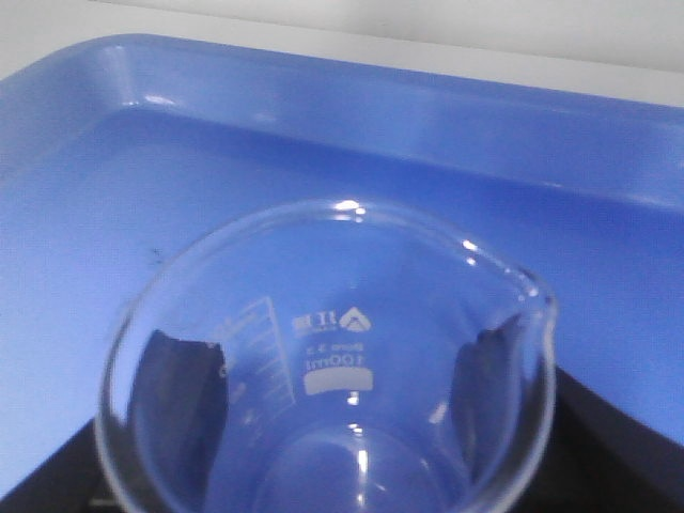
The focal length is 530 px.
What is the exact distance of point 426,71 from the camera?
326mm

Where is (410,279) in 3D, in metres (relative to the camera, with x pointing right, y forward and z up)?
(0.016, 0.126, -0.009)

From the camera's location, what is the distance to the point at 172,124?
0.903ft

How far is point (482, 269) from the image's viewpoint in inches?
7.60

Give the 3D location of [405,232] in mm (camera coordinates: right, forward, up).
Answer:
(24, 205, 3)

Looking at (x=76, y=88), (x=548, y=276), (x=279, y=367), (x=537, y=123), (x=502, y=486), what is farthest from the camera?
(x=76, y=88)

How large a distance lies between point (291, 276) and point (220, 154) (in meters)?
0.13

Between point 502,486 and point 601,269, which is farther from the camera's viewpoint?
point 601,269

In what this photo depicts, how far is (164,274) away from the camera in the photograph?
0.629 ft

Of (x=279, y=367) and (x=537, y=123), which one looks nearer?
(x=279, y=367)

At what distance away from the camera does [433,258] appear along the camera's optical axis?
0.15 meters

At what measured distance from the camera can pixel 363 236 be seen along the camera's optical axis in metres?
0.21

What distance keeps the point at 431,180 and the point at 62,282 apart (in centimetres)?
15.3

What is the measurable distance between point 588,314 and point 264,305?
0.11m

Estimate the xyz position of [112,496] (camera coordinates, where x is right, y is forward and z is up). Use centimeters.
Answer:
(-3.0, 6.9, -3.3)

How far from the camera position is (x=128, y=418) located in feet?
0.26

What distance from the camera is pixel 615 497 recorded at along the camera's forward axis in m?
0.07

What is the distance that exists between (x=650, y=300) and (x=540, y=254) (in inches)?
1.50

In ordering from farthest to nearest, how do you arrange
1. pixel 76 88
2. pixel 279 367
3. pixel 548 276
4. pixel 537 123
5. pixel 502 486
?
1. pixel 76 88
2. pixel 537 123
3. pixel 548 276
4. pixel 279 367
5. pixel 502 486

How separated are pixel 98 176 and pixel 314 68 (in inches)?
4.41

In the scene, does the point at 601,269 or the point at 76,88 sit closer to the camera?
the point at 601,269

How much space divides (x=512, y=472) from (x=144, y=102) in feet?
0.87

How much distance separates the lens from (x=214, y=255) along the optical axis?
19.6 centimetres
